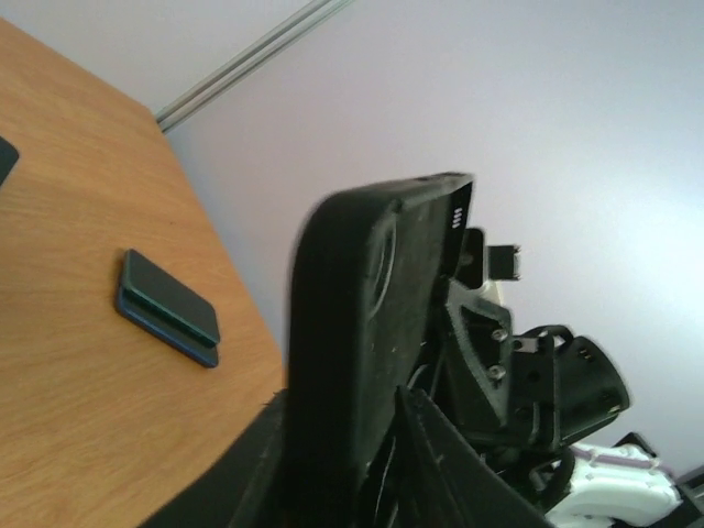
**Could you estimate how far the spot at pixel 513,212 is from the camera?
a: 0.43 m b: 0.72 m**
b

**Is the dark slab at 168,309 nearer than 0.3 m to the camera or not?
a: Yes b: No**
b

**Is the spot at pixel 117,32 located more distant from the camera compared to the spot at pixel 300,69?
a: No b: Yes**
a

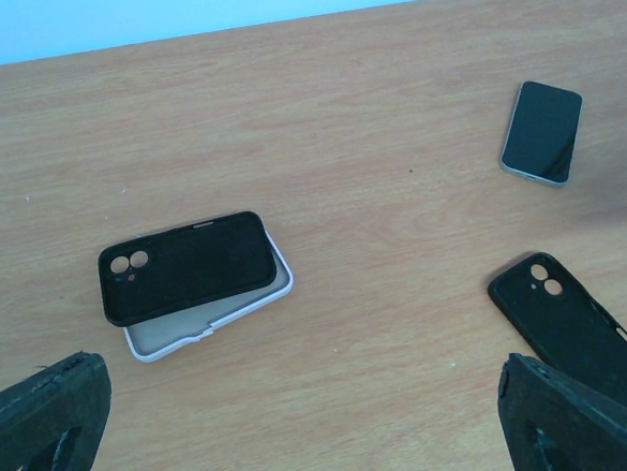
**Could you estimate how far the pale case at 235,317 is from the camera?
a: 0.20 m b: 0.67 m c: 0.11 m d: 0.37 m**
d

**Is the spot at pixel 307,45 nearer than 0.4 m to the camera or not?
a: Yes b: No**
b

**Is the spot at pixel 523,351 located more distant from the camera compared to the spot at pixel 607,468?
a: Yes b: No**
a

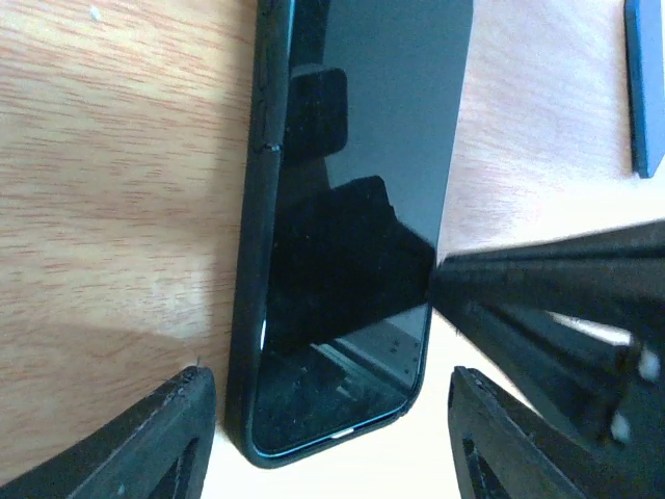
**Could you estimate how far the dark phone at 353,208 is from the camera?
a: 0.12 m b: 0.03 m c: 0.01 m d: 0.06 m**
a

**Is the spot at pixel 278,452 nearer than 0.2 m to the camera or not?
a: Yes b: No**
a

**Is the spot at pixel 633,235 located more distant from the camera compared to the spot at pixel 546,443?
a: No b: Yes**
b

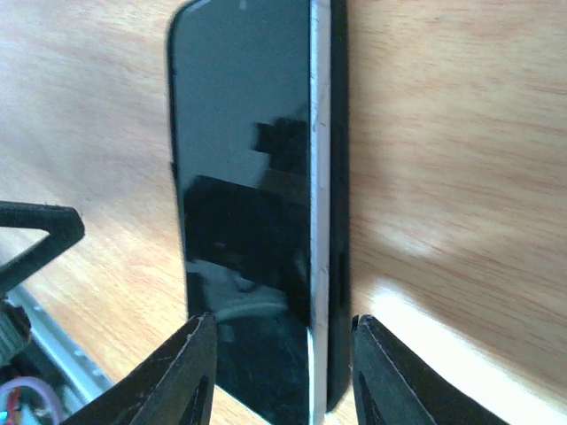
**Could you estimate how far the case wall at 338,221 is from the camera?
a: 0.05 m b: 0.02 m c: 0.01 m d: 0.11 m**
d

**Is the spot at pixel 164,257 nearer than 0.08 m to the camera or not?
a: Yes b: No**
b

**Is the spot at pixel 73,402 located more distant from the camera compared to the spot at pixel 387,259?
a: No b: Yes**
b

